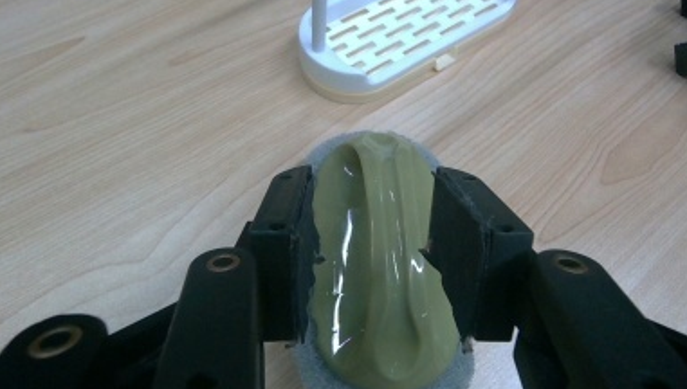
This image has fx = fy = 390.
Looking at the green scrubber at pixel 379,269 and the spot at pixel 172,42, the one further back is the spot at pixel 172,42.
